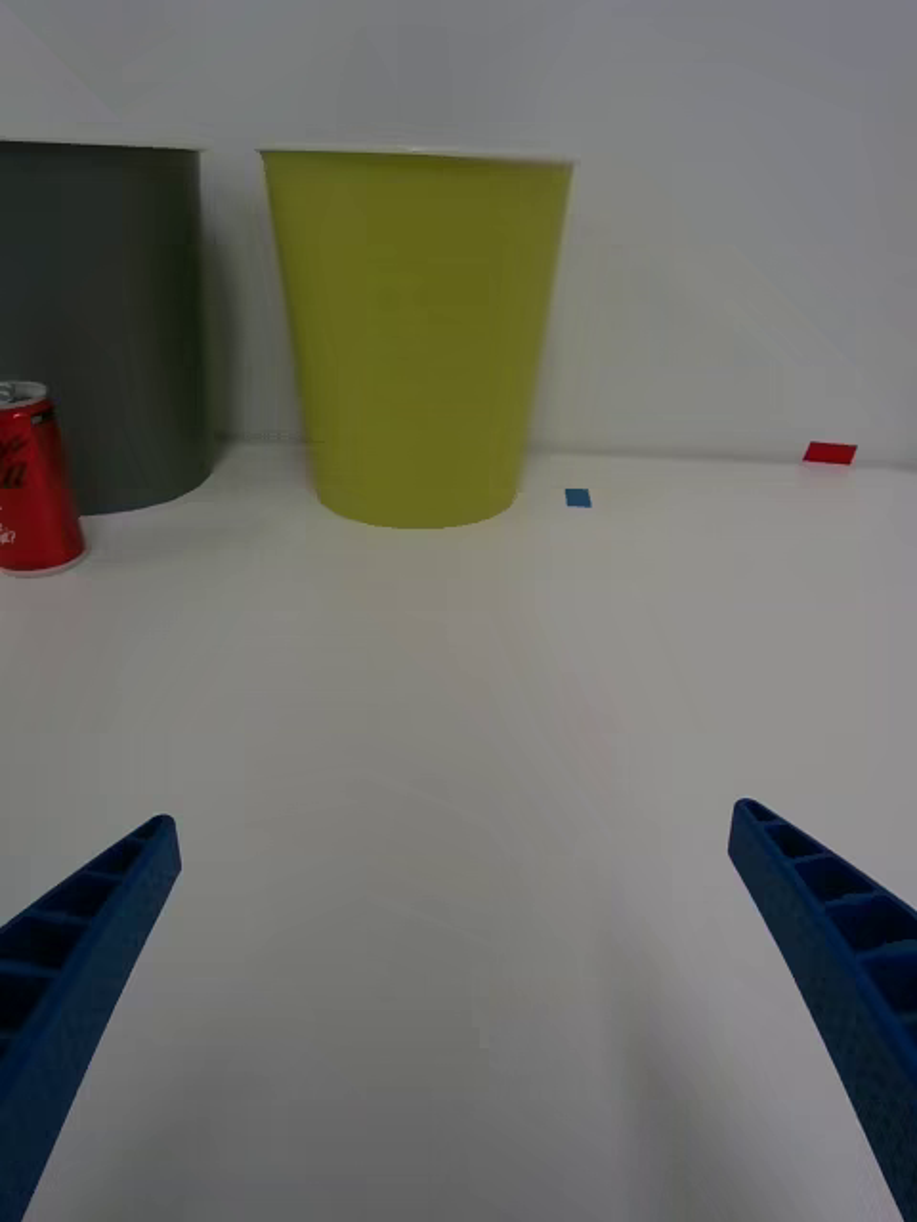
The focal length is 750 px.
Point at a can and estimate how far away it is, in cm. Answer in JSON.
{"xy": [35, 480], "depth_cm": 42.8}
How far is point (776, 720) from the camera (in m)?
0.360
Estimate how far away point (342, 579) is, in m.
0.468
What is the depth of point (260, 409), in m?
0.672
